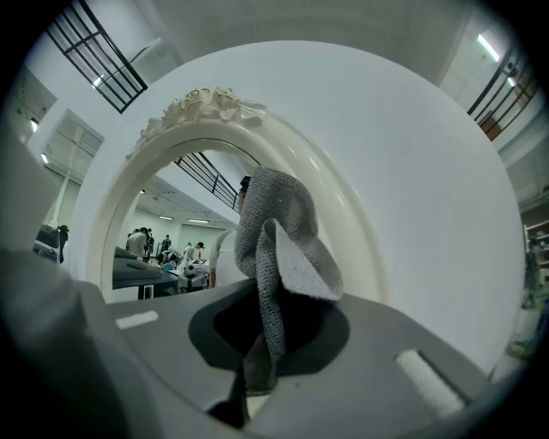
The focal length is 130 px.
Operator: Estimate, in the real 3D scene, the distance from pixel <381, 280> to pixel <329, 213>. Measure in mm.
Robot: 59
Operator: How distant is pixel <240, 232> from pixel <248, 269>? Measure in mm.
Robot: 31
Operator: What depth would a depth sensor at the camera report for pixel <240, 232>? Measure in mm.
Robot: 100
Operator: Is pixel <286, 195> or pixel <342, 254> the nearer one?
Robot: pixel <342, 254>
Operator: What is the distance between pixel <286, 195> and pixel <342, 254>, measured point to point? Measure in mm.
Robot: 59
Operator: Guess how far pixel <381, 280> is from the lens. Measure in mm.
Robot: 68
